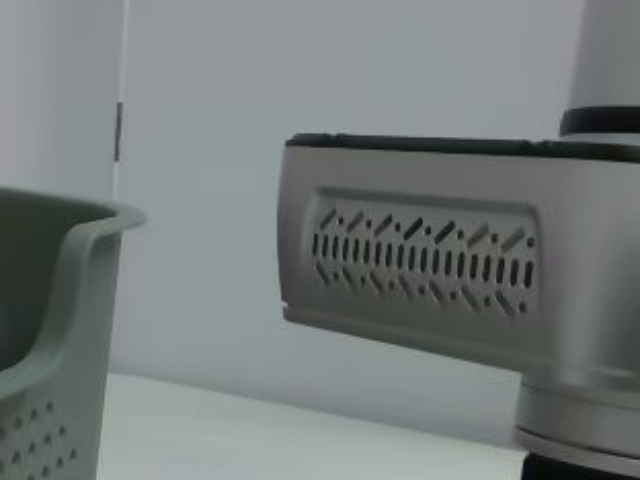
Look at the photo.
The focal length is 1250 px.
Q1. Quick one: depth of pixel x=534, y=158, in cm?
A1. 25.9 centimeters

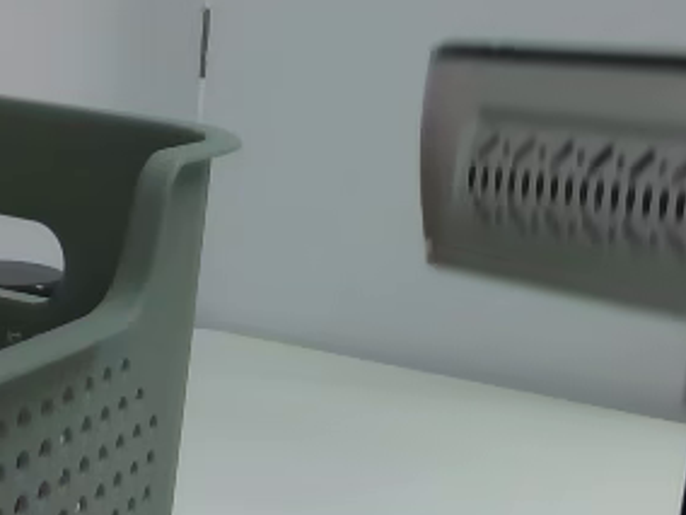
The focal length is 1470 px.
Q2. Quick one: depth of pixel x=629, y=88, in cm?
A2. 26.3 centimeters

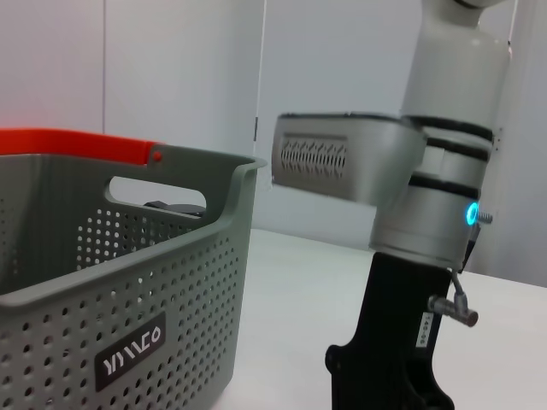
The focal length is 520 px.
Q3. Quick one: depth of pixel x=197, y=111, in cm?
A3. 76.7 centimeters

